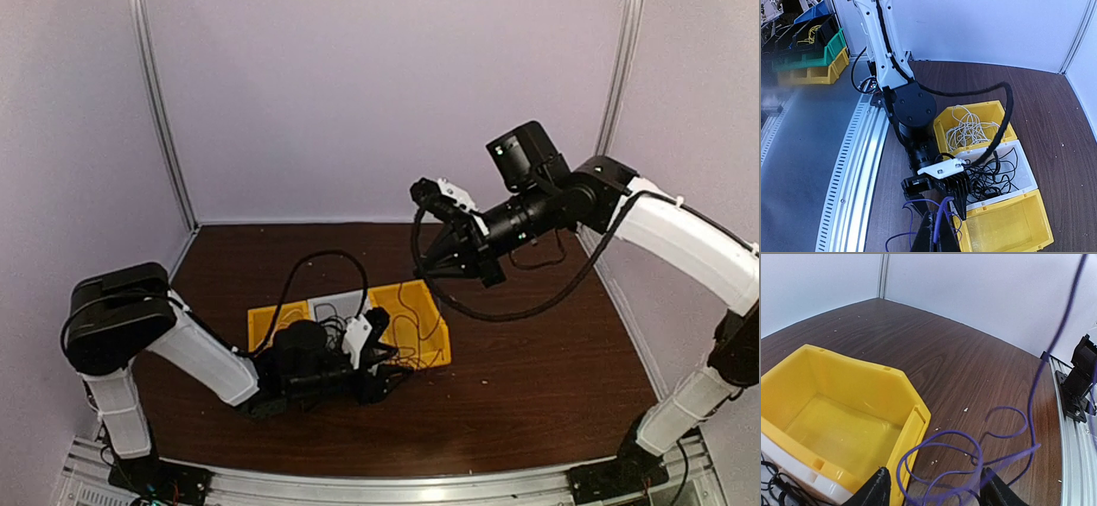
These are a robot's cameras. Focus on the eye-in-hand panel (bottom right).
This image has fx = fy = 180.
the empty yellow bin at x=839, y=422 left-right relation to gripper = left
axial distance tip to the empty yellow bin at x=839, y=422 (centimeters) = 9.8
